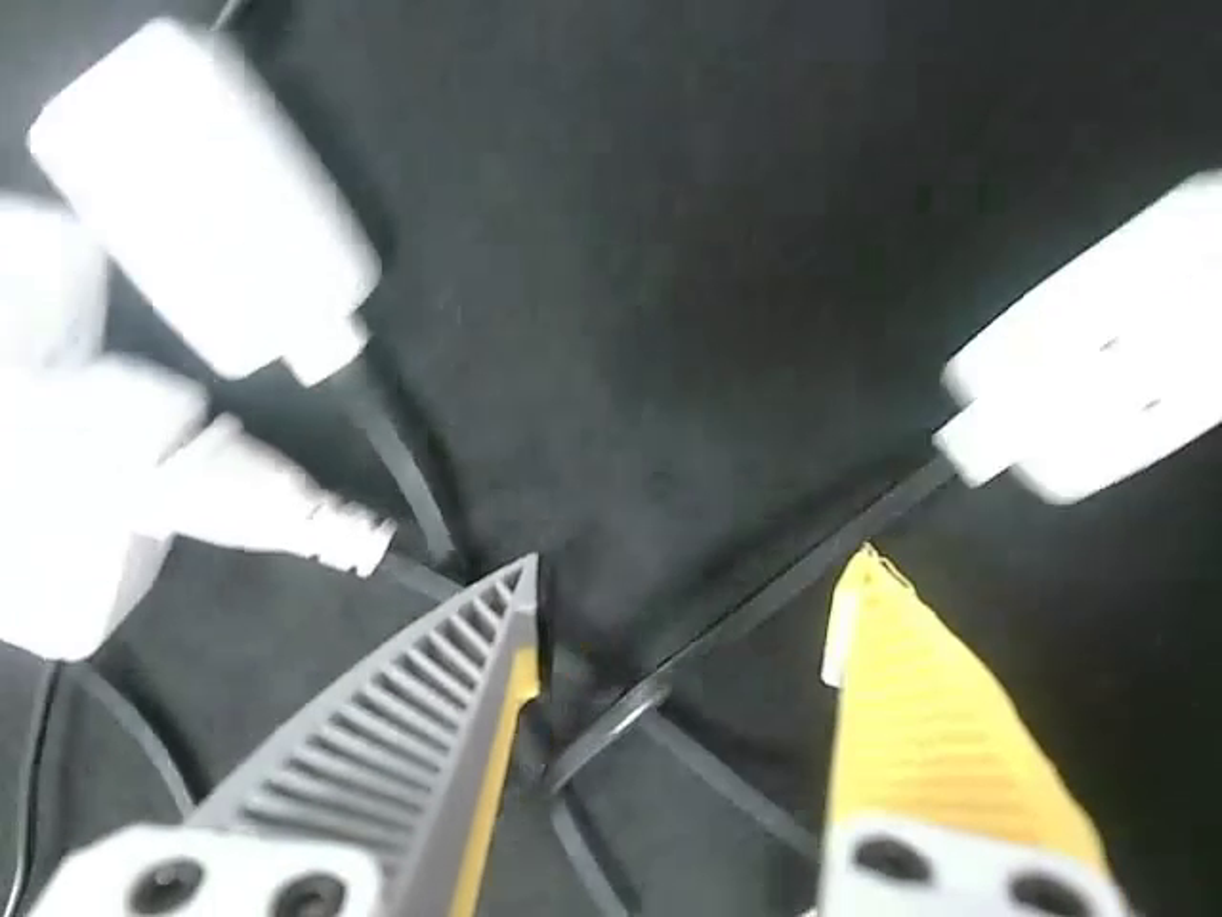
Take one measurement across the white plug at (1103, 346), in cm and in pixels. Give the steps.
True span ≈ 3.3 cm
Opposite edges: (1054, 275), (1175, 448)
Apparent span = sqrt((1175 - 1054)^2 + (448 - 275)^2) = 211 px
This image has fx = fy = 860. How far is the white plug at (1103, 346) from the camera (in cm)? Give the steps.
Distance from the camera = focal length * true span / apparent span = 860 * 3.3 / 211 = 13.5 cm
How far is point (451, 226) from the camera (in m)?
0.15
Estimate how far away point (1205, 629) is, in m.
0.16
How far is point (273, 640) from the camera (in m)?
0.18
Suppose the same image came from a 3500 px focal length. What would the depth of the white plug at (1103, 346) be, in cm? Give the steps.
Distance from the camera = focal length * true span / apparent span = 3500 * 3.3 / 211 = 54.7 cm
